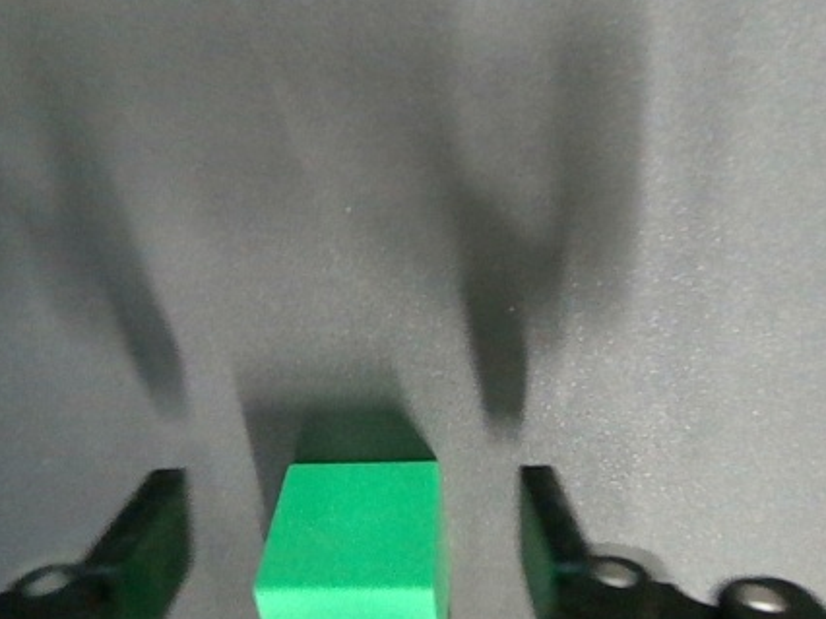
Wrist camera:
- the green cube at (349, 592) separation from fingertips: 30mm
